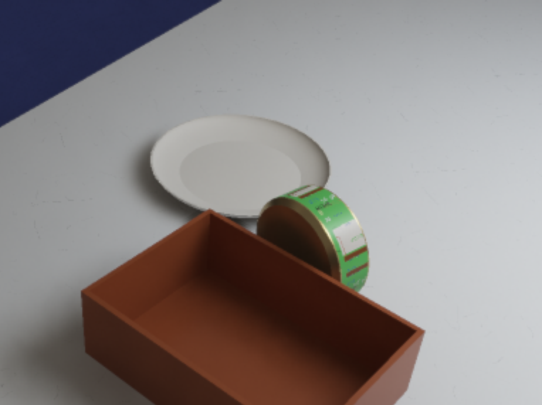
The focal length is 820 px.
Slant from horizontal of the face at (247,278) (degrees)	90
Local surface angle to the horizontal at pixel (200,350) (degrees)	0
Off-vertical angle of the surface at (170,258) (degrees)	0
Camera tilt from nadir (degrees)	54
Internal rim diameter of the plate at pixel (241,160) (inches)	6
